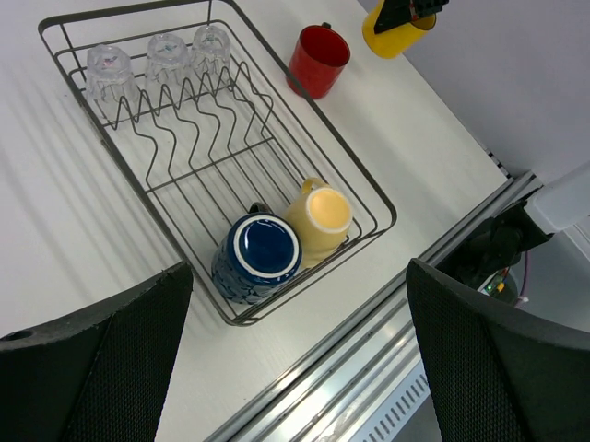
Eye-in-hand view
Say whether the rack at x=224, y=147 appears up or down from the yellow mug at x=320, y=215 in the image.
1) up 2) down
1
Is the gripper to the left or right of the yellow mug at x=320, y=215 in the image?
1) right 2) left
2
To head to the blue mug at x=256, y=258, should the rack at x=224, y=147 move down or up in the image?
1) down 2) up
1
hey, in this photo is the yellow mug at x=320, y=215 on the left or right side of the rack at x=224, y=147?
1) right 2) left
1
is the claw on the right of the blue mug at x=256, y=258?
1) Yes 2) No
1
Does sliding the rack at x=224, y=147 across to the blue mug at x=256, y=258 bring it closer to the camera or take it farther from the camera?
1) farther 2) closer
2
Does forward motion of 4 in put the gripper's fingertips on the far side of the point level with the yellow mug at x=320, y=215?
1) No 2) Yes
1
